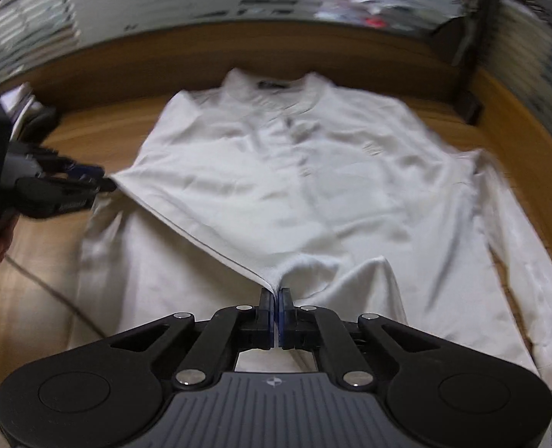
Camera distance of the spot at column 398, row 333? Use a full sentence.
The range from the camera to the spot at column 398, row 333 is 76 mm.
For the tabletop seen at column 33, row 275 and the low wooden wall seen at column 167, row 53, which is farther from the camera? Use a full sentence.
Between the low wooden wall seen at column 167, row 53 and the tabletop seen at column 33, row 275, the one that lies farther from the camera is the low wooden wall.
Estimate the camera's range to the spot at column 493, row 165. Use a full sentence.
The spot at column 493, row 165 appears at a camera distance of 354 mm.
